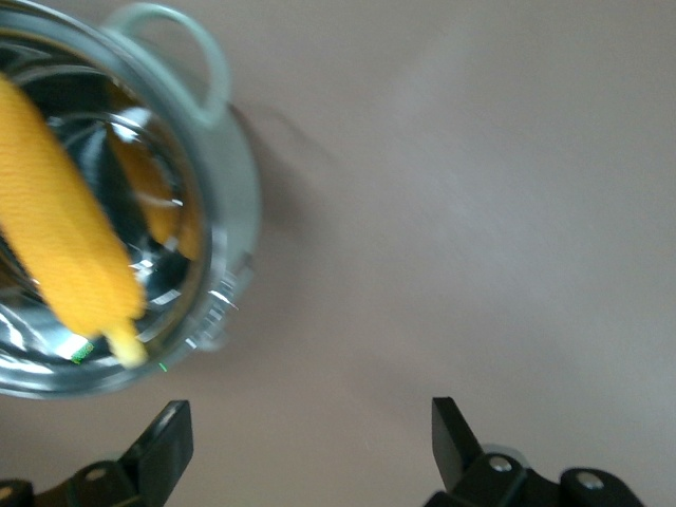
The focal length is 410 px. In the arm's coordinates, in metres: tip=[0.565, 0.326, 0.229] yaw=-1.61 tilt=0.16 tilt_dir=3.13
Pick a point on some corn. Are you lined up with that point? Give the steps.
Corn: at (55, 227)
Spot straight below the gripper: (325, 251)
Offset right in the picture: about -0.152 m
Offset up in the picture: about 0.055 m
Picture right, in the arm's axes = (cos(yaw), sin(yaw)) = (cos(-1.61), sin(-1.61)) = (-0.039, -0.999)
Picture up, in the arm's axes = (-sin(yaw), cos(yaw)) = (0.999, -0.039)
Move = offset right * picture right + offset up * picture up = -0.152 * (-0.039, -0.999) + 0.055 * (0.999, -0.039) = (0.061, 0.150) m
Goal = tip + move = (0.565, 0.326) + (0.061, 0.150) = (0.626, 0.476) m
Distance to move = sqrt(0.061^2 + 0.150^2) = 0.162 m
Lined up (within 0.02 m)? 0.162 >= 0.02, so no
